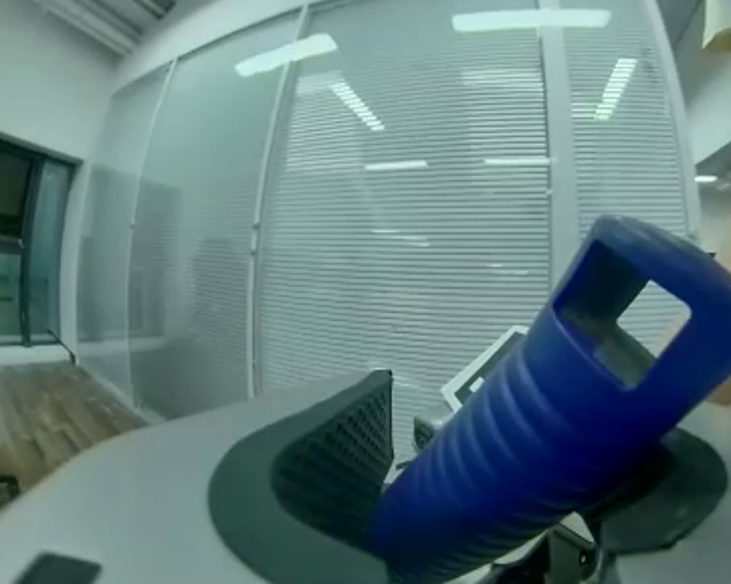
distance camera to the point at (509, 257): 0.915 m
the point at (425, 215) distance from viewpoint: 1.040 m
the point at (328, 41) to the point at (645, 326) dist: 1.824 m
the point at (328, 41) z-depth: 1.220 m
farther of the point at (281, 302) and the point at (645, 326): the point at (281, 302)
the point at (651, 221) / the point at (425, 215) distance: 0.792 m
